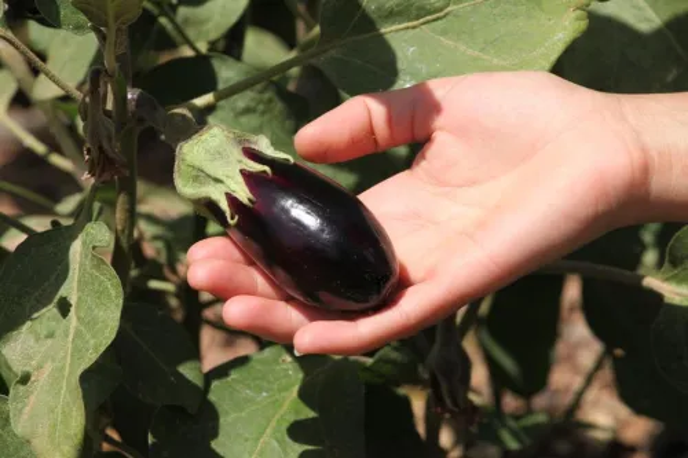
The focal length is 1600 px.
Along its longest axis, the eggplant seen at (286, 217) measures 10 centimeters.
